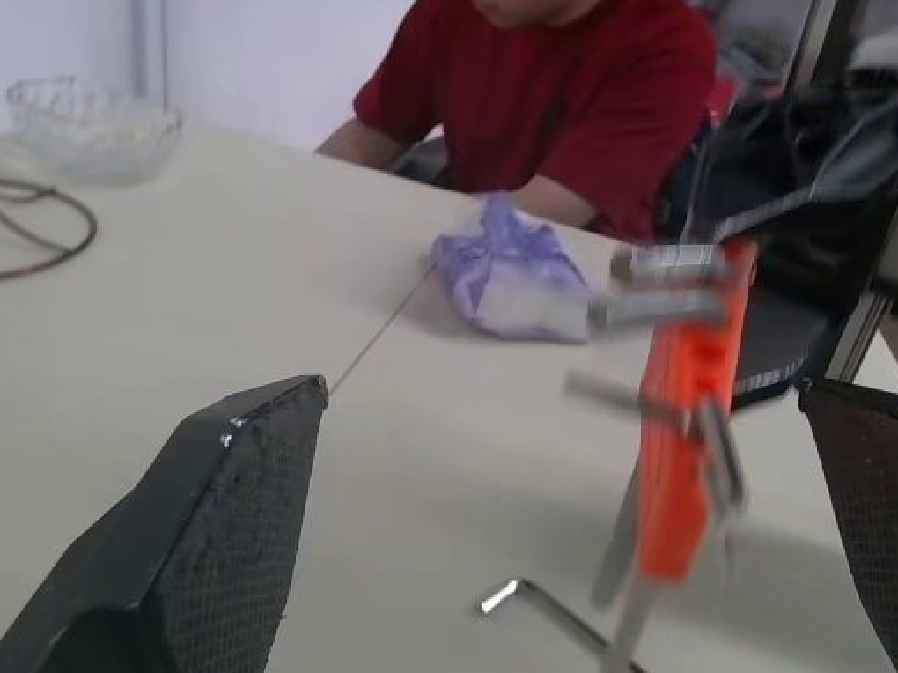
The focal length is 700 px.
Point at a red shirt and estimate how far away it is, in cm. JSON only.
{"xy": [544, 69], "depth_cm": 85.1}
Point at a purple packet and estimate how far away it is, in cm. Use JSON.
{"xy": [509, 270], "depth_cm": 44.7}
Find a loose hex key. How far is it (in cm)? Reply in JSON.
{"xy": [557, 613], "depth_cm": 27.9}
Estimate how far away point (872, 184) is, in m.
0.135
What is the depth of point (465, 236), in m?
0.490
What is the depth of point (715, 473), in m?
0.096
